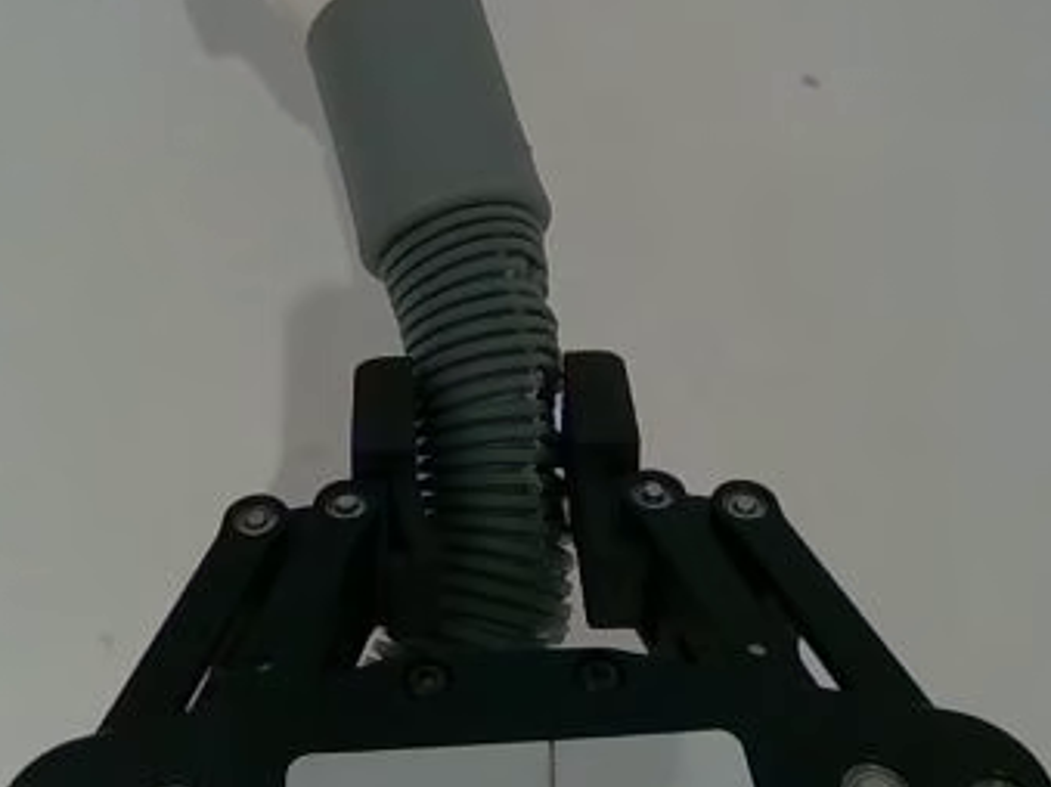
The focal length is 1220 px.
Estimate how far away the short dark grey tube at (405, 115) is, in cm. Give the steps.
Physical size: about 2.6 cm
Opposite edges: (333, 134), (507, 89)
Size in the image = sqrt((507 - 333)^2 + (134 - 89)^2) = 180 px
Depth = focal length * physical size / size in the image = 1220 * 2.6 / 180 = 17.6 cm
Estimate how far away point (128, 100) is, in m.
0.301
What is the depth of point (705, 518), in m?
0.150
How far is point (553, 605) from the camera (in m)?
0.160
